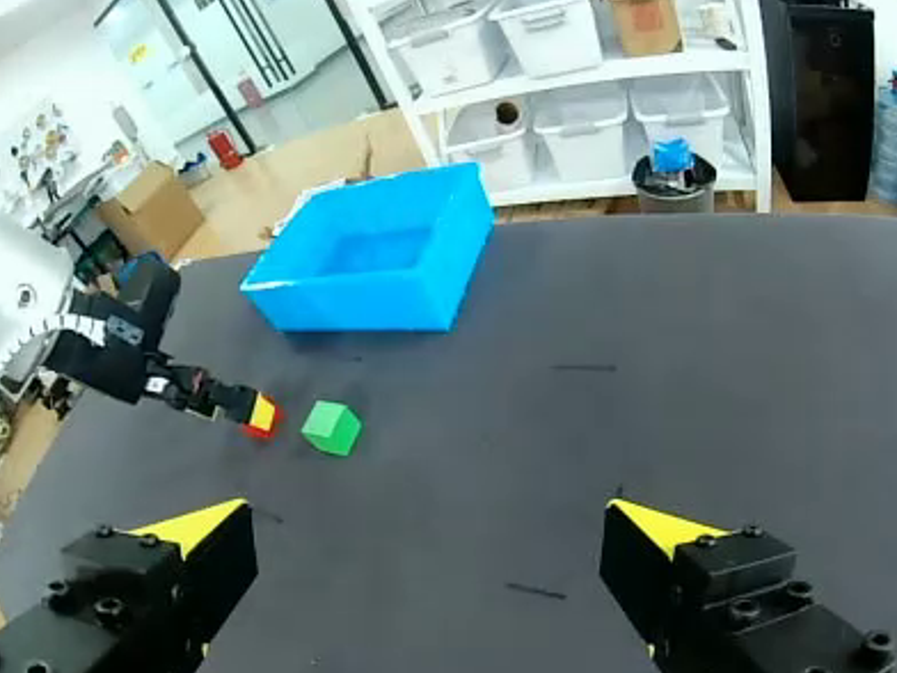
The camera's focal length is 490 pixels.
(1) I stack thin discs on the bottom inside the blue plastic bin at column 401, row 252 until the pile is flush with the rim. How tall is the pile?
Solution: 6.9 centimetres
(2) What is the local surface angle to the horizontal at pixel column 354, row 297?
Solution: 90°
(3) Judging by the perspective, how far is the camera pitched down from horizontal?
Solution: 42°
